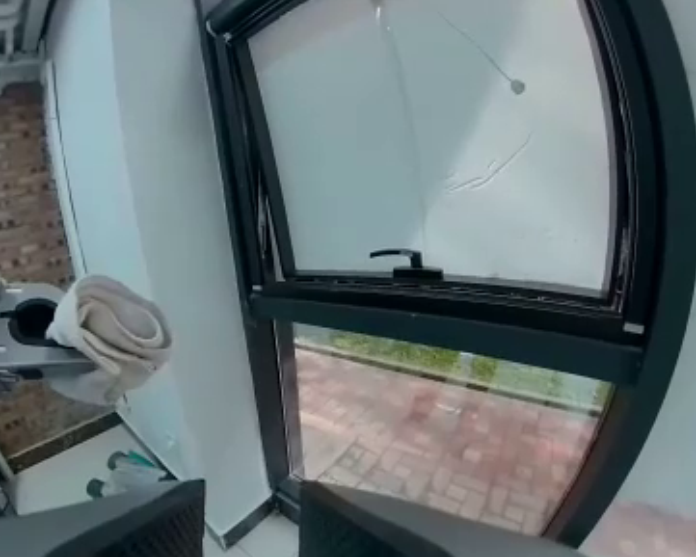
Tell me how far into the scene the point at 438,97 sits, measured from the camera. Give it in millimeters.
553 mm.
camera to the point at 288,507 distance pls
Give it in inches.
33.4 in.
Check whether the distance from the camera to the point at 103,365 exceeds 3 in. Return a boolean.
True
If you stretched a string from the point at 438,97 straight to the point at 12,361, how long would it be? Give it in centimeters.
73.4 cm.
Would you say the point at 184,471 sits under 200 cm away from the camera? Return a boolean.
True
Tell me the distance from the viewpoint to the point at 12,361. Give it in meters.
0.125 m.
